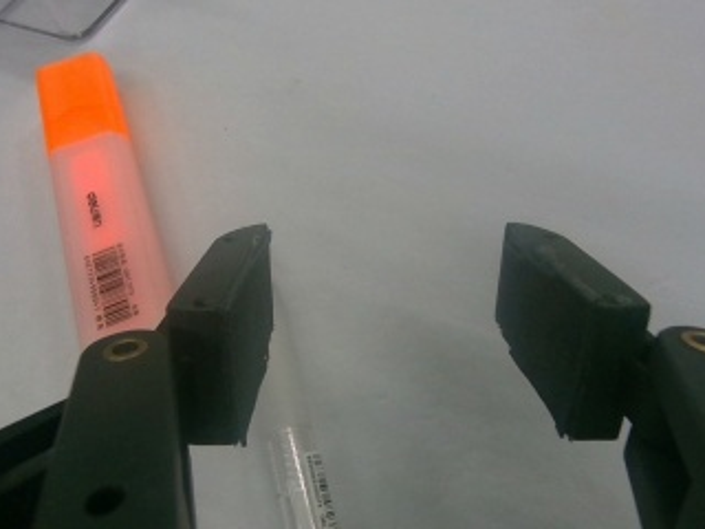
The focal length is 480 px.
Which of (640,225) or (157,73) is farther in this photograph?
(157,73)

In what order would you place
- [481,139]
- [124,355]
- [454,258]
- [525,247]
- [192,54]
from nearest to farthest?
[124,355] → [525,247] → [454,258] → [481,139] → [192,54]

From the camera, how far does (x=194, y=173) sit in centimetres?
15.9

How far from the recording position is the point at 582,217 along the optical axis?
146 millimetres

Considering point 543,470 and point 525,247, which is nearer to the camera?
point 525,247

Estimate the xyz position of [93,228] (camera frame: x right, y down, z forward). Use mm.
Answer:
(-71, -10, 131)

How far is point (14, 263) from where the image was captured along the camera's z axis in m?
0.145

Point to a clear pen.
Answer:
(305,481)

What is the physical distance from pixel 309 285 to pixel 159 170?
67 mm

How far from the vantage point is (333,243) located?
5.69 inches

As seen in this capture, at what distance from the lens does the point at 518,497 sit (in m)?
0.112

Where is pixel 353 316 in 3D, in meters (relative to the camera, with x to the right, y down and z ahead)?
(0.000, 0.014, 0.134)

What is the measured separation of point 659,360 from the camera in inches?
2.77

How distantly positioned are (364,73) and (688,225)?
0.388 feet

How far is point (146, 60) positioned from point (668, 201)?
19.1cm

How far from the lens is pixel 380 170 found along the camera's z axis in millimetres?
156

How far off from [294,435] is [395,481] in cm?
2.7

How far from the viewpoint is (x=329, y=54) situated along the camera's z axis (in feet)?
0.598
